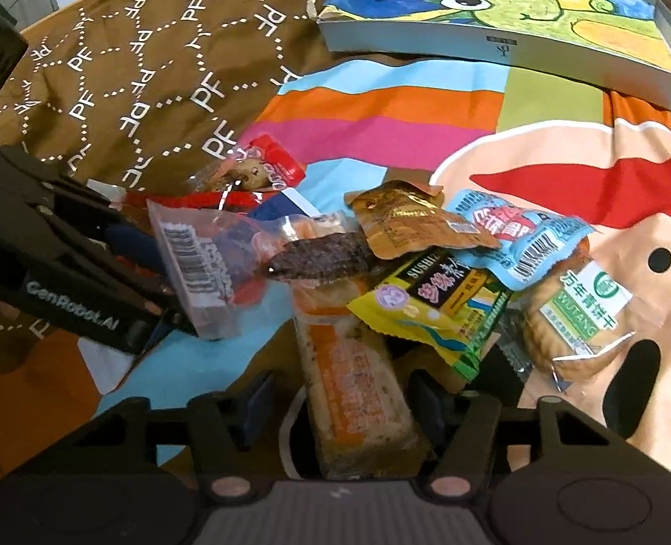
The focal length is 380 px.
From the lens, the surface at (349, 140) is about 258 millimetres away.
The estimated depth of the surface at (501, 296) from the camera is 155 millimetres.
Of the pair the surface at (522, 194) and the surface at (73, 306), the one farther out is the surface at (522, 194).
From the viewpoint of this photo, the surface at (388, 4) is 343 millimetres away.
